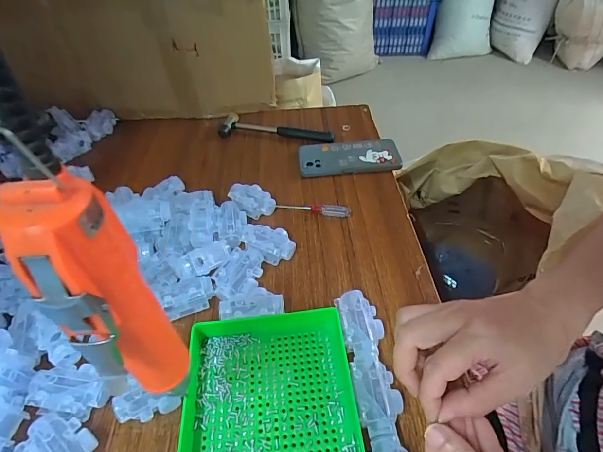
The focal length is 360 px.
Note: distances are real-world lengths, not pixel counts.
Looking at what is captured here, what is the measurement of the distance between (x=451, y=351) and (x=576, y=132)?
2.001m

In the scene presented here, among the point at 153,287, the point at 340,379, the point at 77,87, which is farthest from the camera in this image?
the point at 77,87

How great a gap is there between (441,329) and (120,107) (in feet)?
2.247

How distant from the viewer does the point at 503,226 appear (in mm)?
919

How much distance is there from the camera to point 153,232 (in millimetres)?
467

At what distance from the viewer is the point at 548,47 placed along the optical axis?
2.034 m

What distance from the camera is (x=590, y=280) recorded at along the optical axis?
0.279m

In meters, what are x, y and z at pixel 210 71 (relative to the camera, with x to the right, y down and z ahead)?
(-0.161, -0.275, 0.635)

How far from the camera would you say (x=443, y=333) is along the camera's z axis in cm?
25.9

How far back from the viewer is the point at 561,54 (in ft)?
6.516

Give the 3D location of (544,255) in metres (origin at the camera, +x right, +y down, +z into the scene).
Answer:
(0.358, 0.044, 0.524)

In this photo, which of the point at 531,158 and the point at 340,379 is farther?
the point at 531,158

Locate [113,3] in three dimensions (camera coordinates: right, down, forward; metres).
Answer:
(-0.289, -0.343, 0.548)

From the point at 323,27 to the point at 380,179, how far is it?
155.3 cm

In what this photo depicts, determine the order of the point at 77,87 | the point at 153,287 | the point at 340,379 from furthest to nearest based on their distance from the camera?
the point at 77,87, the point at 153,287, the point at 340,379

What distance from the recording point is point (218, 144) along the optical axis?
64.0 centimetres

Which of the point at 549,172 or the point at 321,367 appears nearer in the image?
the point at 321,367

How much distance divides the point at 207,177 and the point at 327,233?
26.7cm

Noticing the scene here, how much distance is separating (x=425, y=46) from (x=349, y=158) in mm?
2024

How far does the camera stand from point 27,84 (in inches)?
24.74

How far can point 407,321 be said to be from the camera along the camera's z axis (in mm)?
274

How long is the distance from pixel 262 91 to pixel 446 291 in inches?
32.14

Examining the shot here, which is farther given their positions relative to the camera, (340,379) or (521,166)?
(521,166)
